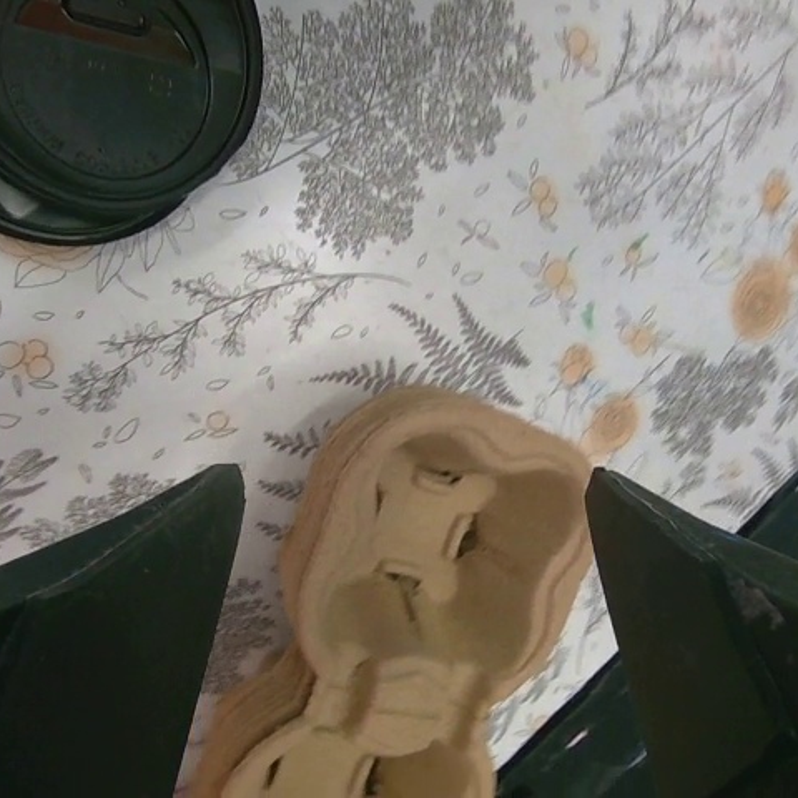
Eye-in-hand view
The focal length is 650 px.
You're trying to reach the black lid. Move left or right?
left

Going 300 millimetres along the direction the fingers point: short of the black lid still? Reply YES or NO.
NO.

